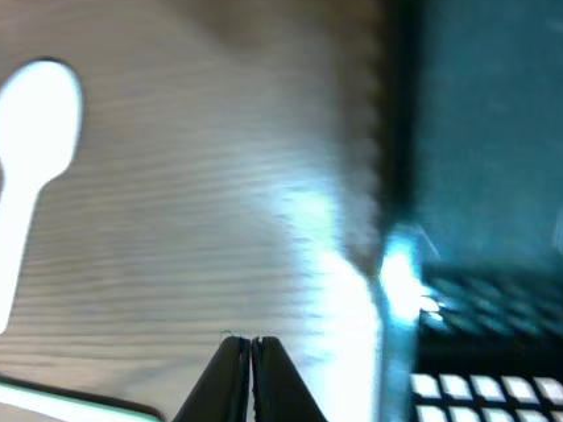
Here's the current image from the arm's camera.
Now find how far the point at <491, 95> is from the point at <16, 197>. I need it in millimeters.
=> It's about 200 millimeters.
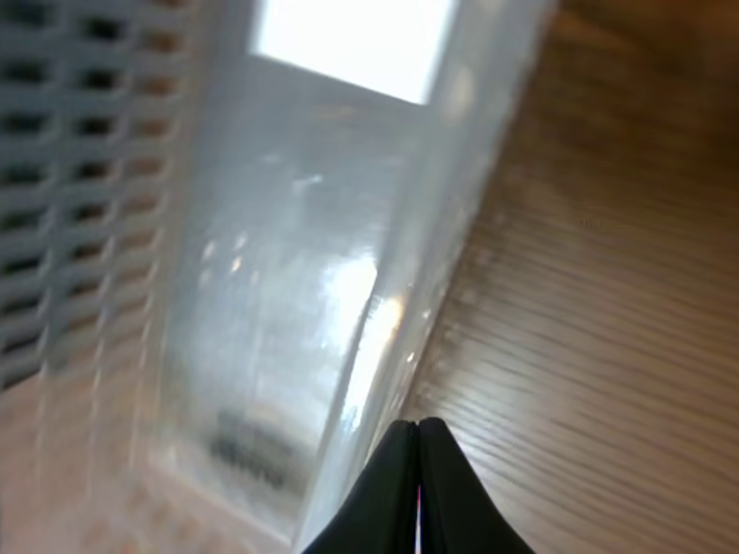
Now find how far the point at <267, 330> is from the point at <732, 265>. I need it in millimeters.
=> It's about 153 millimeters.
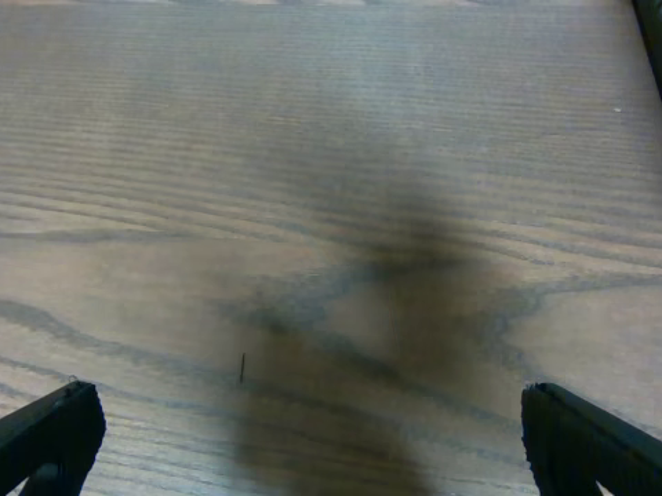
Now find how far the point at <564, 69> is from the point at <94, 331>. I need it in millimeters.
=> It's about 301 millimeters.
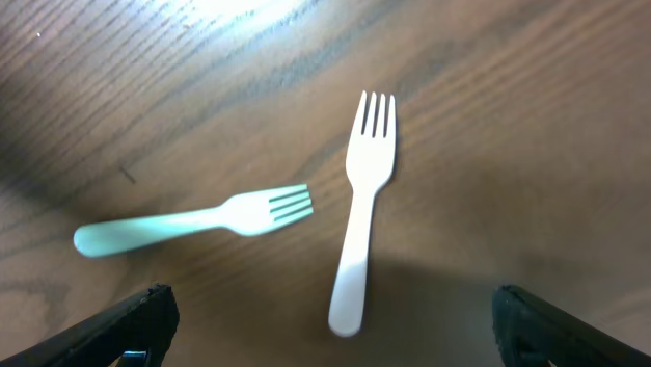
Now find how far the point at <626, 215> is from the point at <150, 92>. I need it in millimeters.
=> It's about 289 millimeters.
